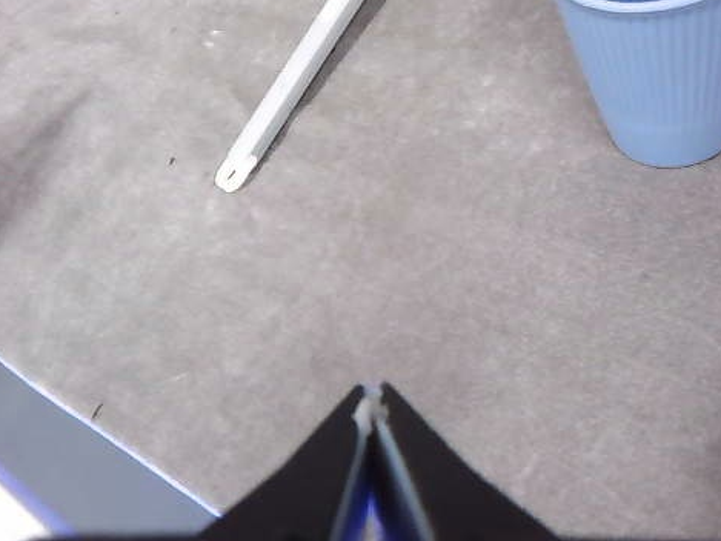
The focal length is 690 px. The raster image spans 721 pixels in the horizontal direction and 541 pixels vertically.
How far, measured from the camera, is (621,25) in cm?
22.7

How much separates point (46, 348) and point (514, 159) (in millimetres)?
281

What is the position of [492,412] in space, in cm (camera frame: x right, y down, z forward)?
(5.4, 5.9, 28.4)

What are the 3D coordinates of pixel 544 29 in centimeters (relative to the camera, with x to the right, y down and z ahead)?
(9.6, -12.5, 36.0)

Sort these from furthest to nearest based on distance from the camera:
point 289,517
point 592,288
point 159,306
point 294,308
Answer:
point 159,306 > point 294,308 > point 592,288 > point 289,517

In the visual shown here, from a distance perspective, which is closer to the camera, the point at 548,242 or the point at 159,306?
the point at 548,242

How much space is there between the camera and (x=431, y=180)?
34.7 centimetres

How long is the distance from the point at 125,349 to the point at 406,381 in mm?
165

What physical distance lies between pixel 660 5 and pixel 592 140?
0.112m

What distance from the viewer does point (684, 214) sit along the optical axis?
11.33 inches

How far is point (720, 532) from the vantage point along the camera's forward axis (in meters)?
0.235

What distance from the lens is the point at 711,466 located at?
0.803ft

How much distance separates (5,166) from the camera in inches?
19.65

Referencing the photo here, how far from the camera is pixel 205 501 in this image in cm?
32.0

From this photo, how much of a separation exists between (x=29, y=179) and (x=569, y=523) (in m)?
0.408

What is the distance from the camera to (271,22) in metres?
0.454

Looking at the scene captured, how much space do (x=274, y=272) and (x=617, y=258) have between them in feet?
0.553

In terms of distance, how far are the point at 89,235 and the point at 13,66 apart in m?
0.216

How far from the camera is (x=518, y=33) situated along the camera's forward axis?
366mm

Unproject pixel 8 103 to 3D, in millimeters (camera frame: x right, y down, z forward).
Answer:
(-267, -127, 535)

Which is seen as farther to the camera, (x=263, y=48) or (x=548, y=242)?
(x=263, y=48)

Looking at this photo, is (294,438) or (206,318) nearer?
(294,438)

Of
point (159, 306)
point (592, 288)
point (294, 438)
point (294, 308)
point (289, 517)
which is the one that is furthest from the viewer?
point (159, 306)
